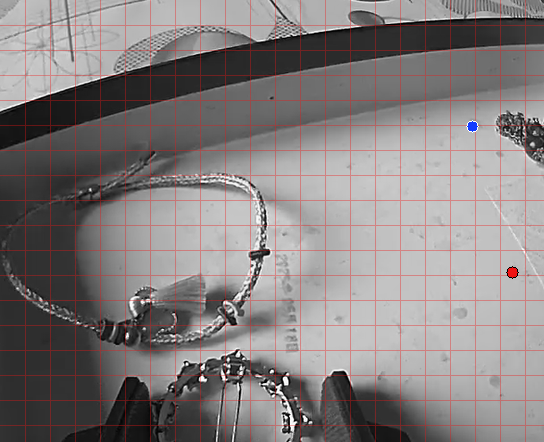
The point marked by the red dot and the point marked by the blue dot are 0.068 meters apart.
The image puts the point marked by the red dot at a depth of 0.151 meters.
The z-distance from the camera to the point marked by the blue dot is 0.190 meters.
